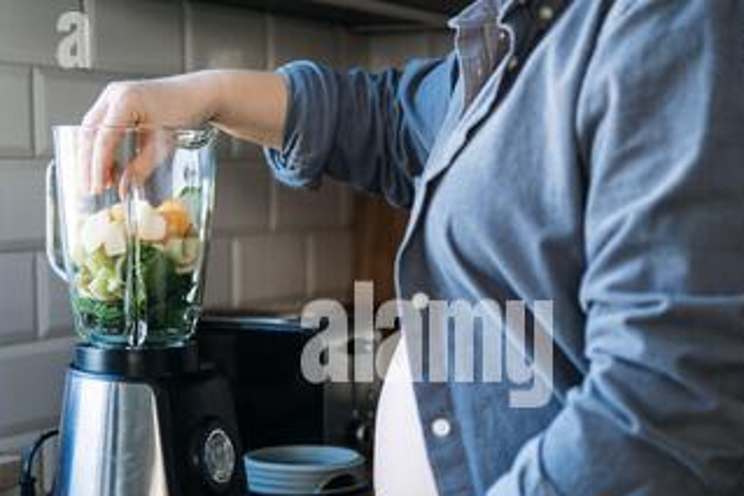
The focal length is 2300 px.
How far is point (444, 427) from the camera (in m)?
1.805
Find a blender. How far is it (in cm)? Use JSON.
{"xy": [141, 350], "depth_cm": 210.1}
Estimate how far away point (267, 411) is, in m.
2.467
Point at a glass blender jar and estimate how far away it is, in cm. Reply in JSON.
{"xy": [131, 229], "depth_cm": 210.4}
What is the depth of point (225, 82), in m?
2.116
